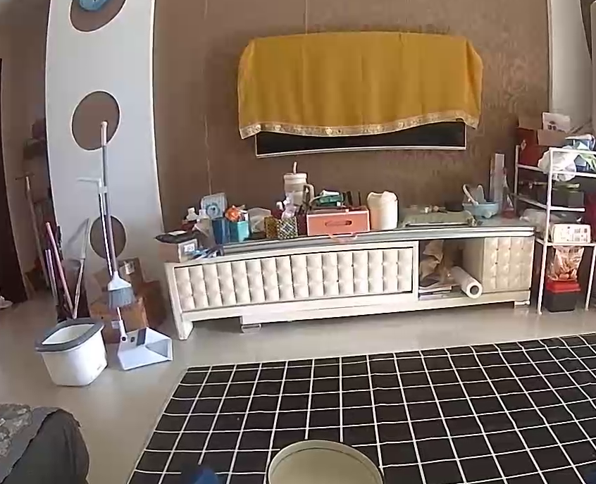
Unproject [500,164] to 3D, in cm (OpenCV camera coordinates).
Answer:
(101.8, -44.3, 205.7)

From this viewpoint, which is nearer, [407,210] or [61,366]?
[61,366]

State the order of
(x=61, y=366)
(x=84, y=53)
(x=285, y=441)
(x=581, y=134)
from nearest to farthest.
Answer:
(x=285, y=441) → (x=61, y=366) → (x=581, y=134) → (x=84, y=53)

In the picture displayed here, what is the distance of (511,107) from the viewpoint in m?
2.01

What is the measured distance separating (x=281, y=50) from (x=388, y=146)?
71.2 centimetres

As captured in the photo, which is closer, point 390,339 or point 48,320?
point 390,339

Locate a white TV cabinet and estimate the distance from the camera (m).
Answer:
(352, 276), 1.892 m

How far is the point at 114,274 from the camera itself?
1.75 metres

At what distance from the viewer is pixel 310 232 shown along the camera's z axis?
185.0 centimetres

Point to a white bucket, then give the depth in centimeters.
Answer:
[72,351], 157.0 centimeters

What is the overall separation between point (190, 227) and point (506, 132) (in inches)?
64.64

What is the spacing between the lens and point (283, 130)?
6.665ft

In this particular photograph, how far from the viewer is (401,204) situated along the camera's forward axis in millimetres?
2151

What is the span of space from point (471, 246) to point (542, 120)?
2.609ft

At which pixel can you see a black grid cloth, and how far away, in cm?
(535, 431), 49.0 cm

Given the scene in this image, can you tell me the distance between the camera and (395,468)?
18.62 inches

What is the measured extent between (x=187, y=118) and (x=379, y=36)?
1.01 metres

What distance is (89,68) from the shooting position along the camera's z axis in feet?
6.70

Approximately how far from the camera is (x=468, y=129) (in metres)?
2.02

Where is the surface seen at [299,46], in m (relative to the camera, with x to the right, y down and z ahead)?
(-0.038, -0.946, 1.947)
